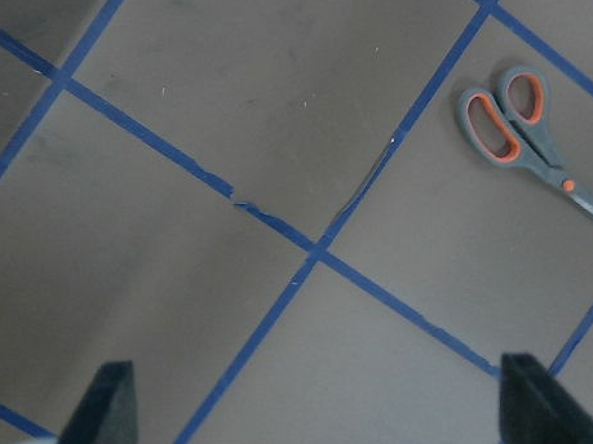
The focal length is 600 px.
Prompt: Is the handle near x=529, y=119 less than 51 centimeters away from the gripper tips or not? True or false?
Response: True

